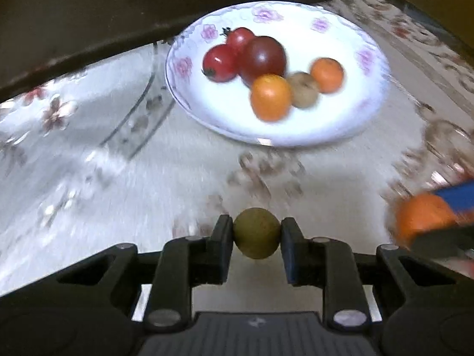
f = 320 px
**Of the dark tomato at pixel (219, 66) and the pale round fruit at pixel (304, 85), how many sit further left in the photo than the pale round fruit at pixel (304, 85): none or one?
Options: one | none**
one

**Which side of the dark tomato at pixel (219, 66), left or right as the camera sees it, would you poke so that it slides closer to the pale round fruit at pixel (304, 85)?
Options: right | left**
left

